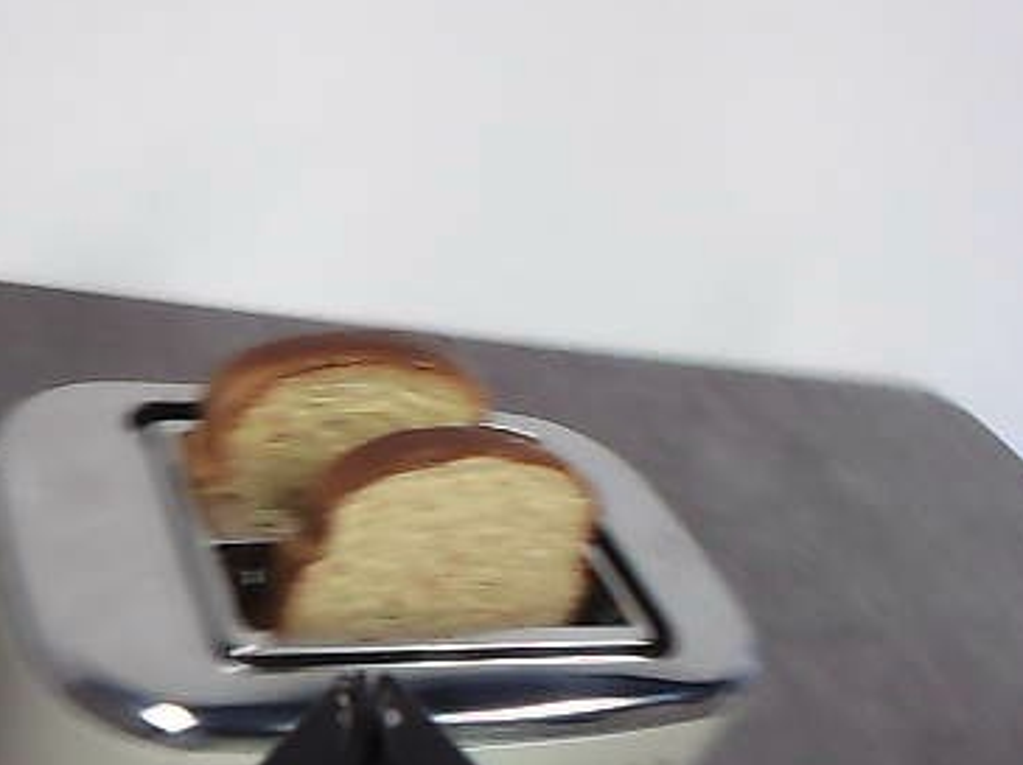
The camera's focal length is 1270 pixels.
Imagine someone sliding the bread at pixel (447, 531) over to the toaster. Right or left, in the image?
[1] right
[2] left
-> 2
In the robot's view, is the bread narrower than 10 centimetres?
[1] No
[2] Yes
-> 2
